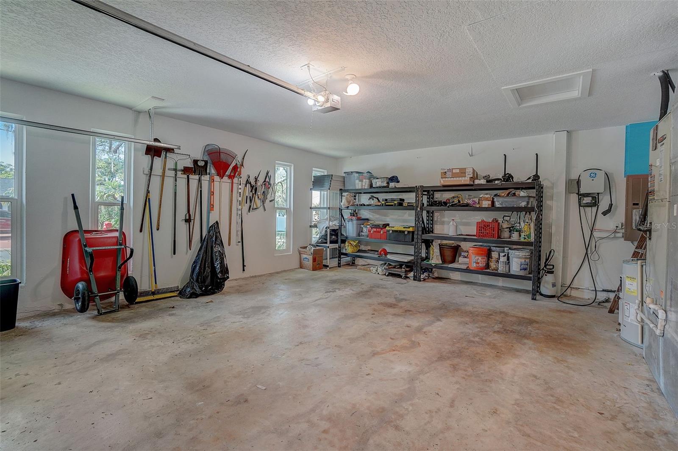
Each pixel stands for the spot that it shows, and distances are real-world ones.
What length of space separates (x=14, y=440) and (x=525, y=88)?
16.7 feet

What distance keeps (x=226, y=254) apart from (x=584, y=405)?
5.02 m

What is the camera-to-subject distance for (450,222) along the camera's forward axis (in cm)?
604

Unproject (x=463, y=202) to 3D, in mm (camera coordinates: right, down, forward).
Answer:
(2291, -425, 5531)

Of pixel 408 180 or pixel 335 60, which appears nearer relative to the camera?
pixel 335 60

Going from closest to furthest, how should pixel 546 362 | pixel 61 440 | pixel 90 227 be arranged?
1. pixel 61 440
2. pixel 546 362
3. pixel 90 227

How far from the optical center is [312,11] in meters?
2.08

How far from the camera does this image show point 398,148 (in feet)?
21.3

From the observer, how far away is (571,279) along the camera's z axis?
193 inches

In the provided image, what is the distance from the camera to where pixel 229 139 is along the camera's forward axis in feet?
17.6

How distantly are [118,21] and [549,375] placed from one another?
4.32m

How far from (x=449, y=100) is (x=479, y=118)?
0.96 metres

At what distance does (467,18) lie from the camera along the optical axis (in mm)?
2135

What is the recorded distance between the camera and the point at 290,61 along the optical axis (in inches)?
111

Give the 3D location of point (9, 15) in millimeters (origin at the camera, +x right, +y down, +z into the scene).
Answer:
(-2422, -1542, 2205)

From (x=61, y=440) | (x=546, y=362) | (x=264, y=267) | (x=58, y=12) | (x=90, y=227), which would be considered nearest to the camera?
(x=61, y=440)

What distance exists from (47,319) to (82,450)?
2.64 m

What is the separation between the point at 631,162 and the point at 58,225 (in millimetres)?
7683

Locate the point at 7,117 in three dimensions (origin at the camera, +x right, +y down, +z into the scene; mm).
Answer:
(-3457, -1126, 3135)

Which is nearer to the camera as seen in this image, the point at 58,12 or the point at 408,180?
the point at 58,12

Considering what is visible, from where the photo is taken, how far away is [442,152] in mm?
6207

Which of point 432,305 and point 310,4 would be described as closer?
point 310,4

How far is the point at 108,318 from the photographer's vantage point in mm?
3453
